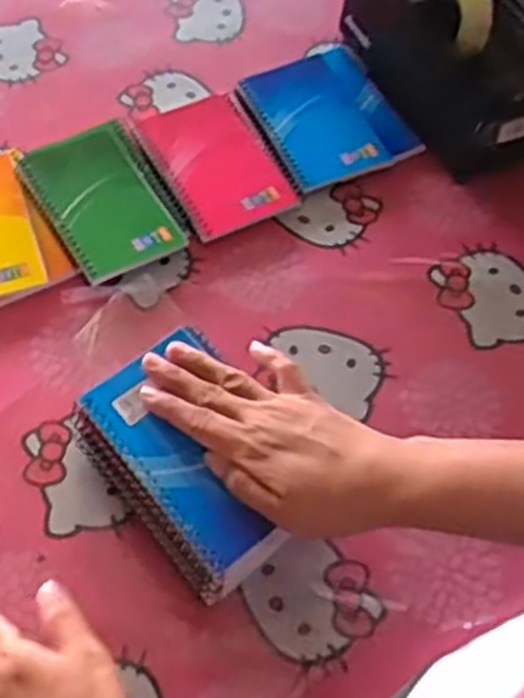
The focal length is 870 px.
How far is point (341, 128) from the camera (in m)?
0.732
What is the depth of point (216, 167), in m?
0.695
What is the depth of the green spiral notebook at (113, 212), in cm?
67.2
